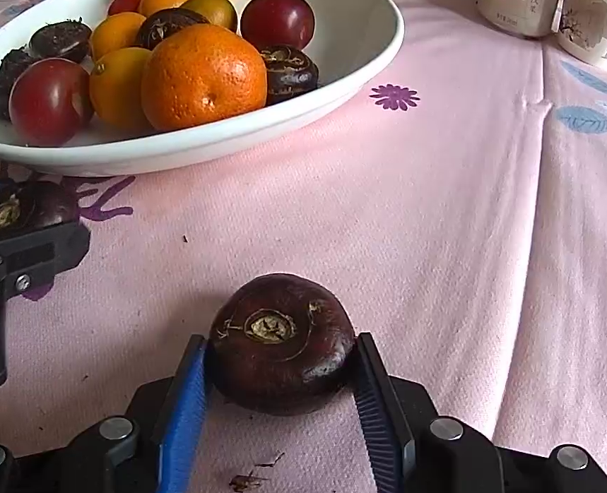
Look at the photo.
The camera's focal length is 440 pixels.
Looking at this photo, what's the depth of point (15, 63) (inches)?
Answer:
6.8 in
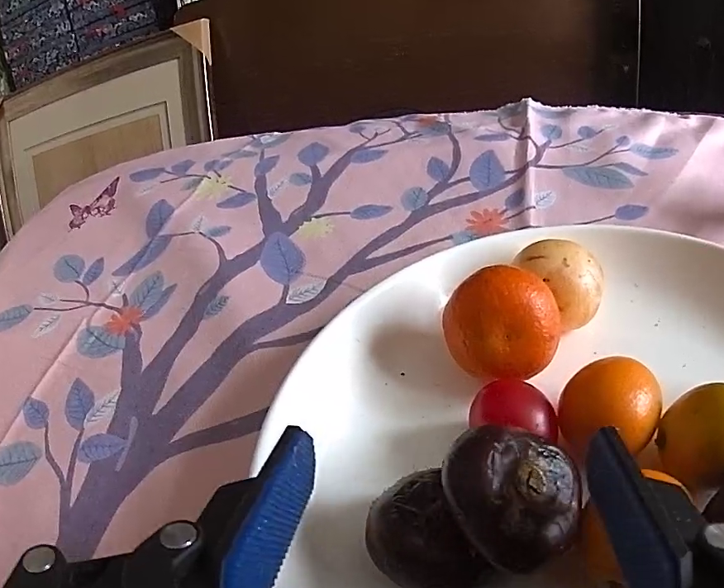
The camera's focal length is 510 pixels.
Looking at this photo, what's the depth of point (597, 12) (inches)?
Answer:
32.2 in
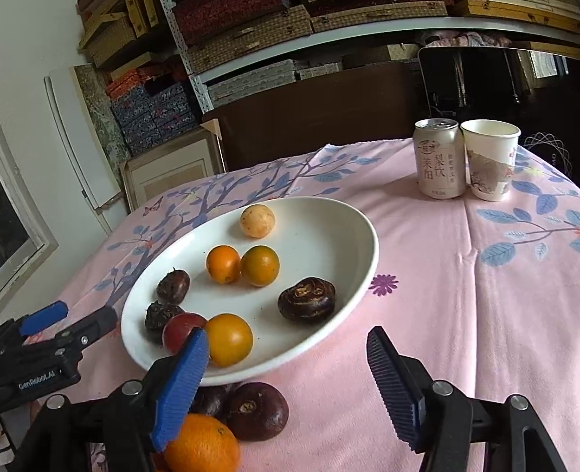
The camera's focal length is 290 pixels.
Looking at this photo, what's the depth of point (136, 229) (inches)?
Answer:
21.6 in
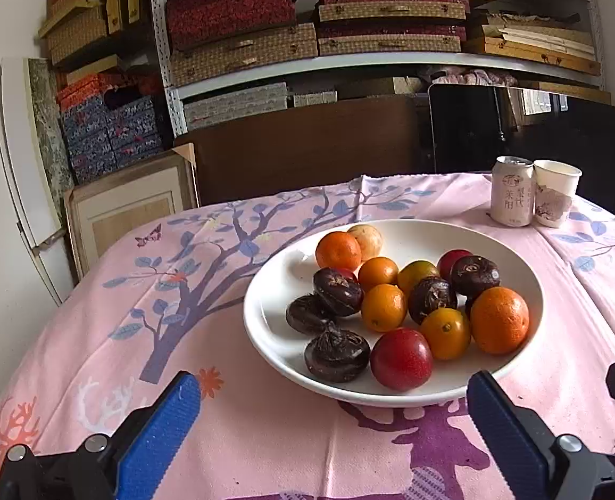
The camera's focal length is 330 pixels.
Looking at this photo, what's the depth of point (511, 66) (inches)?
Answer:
38.2 in
